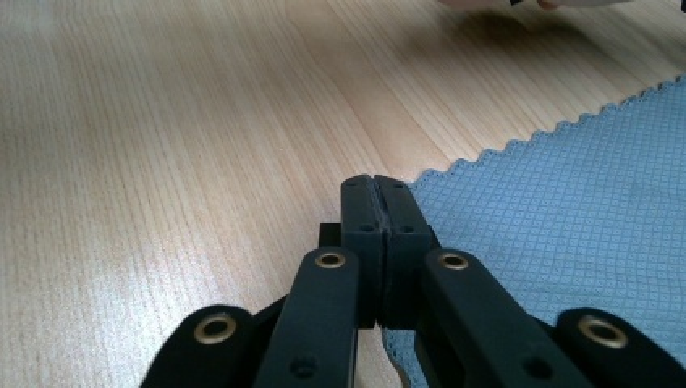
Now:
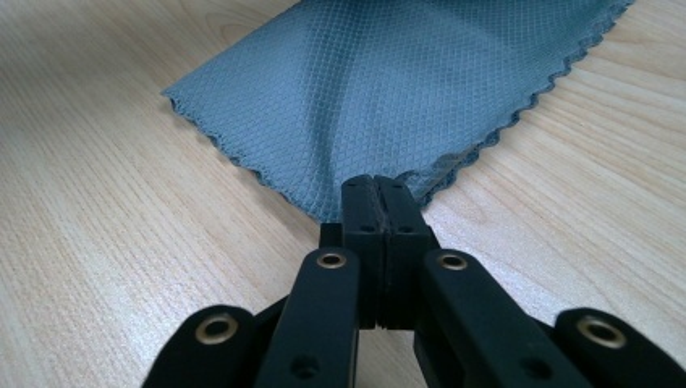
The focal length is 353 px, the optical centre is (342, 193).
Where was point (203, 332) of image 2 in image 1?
on the gripper
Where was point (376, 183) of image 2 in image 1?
on the gripper
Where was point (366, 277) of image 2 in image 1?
on the gripper
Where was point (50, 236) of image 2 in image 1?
out of view
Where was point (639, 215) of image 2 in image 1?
out of view
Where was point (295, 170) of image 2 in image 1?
out of view
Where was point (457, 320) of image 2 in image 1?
on the gripper
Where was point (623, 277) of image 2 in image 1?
out of view
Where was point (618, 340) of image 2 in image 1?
on the gripper
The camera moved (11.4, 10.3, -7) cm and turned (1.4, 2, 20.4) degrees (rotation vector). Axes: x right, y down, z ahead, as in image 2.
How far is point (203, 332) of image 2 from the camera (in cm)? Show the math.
In image 1: it moves with the camera, so can't triangulate
Depth by eye ≈ 5.6 cm
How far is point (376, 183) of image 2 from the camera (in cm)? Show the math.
In image 1: it moves with the camera, so can't triangulate
Depth by eye ≈ 10.0 cm
